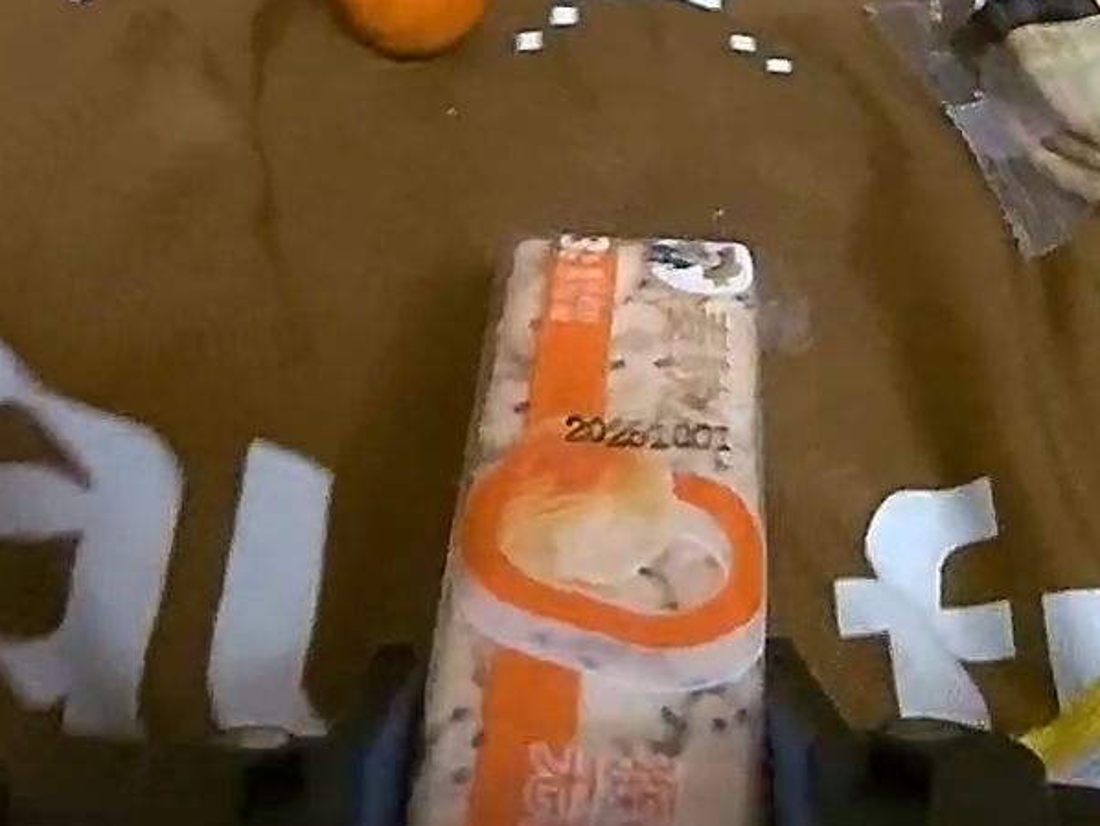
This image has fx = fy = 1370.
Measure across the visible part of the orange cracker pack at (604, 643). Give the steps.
True size ≈ 3.3 cm
Endpoints: (435, 643), (762, 643)
Size in the image = 762 - 435 = 327 px
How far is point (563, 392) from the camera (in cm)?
16.0
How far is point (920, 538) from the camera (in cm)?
21.0
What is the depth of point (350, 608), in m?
0.175
